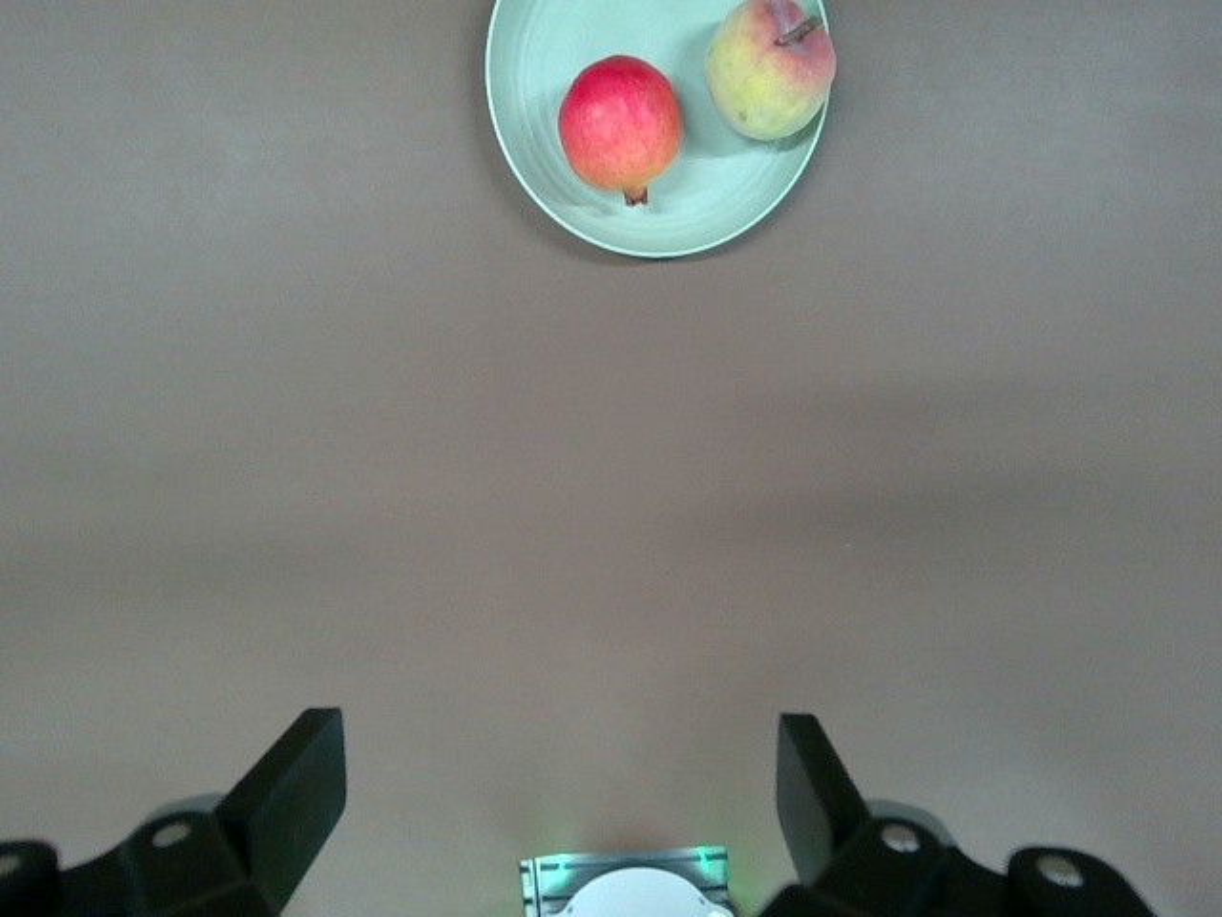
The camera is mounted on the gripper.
the pomegranate at (621, 125) compared to the plate, nearer: The pomegranate
